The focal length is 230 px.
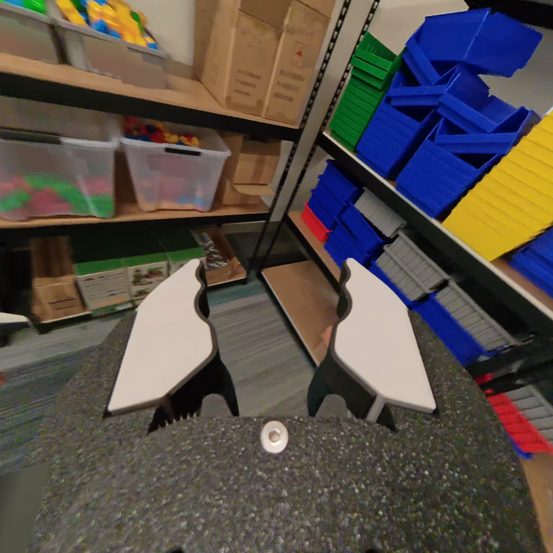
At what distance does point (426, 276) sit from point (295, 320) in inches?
36.52

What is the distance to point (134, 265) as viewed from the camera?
1.147 meters

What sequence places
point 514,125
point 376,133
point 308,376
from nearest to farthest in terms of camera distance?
point 514,125
point 376,133
point 308,376

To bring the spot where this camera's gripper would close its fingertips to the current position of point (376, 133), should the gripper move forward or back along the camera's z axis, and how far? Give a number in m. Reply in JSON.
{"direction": "forward", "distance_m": 0.794}

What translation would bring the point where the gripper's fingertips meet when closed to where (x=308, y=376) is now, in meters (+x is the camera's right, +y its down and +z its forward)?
(0.211, 0.669, 1.384)

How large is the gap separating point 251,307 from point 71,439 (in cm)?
170.3

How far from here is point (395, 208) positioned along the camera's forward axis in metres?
0.936

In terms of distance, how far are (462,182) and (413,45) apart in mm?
498

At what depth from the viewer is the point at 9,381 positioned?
1.043 metres

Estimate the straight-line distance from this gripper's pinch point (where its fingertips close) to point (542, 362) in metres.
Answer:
0.985

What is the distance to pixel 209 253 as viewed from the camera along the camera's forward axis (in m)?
1.655

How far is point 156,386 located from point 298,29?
113.9 centimetres

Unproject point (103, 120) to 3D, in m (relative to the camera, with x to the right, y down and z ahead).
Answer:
(-0.568, -0.512, 0.760)

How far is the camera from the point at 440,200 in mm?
781

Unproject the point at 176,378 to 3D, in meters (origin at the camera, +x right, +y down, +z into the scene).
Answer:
(-0.028, 0.028, 0.064)

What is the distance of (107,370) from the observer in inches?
2.60

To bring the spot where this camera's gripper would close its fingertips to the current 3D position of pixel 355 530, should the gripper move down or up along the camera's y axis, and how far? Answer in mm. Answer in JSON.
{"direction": "down", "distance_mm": 52}

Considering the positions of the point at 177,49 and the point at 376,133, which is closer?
the point at 376,133

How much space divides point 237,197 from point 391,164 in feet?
2.481

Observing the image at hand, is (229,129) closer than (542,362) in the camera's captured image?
No

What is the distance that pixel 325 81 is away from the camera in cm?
150.2

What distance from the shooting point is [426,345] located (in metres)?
0.075

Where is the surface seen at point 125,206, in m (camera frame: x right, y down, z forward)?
(-0.653, -0.304, 1.005)

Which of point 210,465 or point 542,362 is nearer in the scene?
point 210,465

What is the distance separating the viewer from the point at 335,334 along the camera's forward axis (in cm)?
7.9

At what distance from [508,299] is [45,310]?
1.862 meters

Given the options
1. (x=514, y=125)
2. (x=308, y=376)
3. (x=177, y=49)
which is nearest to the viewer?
(x=514, y=125)
